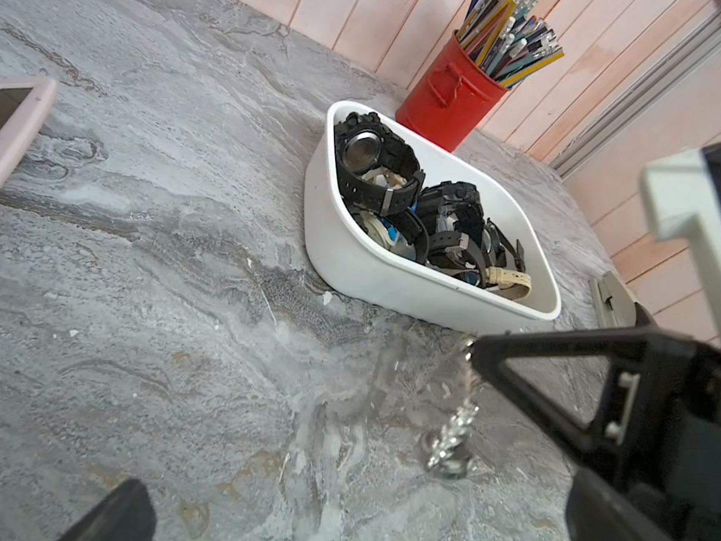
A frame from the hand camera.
[request] Of the two, point <284, 10> and point <412, 330>, which is closest to the camera?
[reply] point <412, 330>
[request] Of the two, point <411, 439> and point <167, 476>, which is closest to the camera?
[reply] point <167, 476>
[request] Of the two, point <29, 12> and point <129, 252>, which is closest to the camera?
[reply] point <129, 252>
[request] Find the depth of point <92, 123>. Use centimeters. A rough figure will do.
[reply] 28
[request] What's the straight distance from point <167, 476> over to point <92, 123> in centimeters? A rough figure will do.
[reply] 22
[request] Give an estimate of the distance between point <284, 10> and point <412, 330>. Use centimeters. A rough figure will do.
[reply] 43
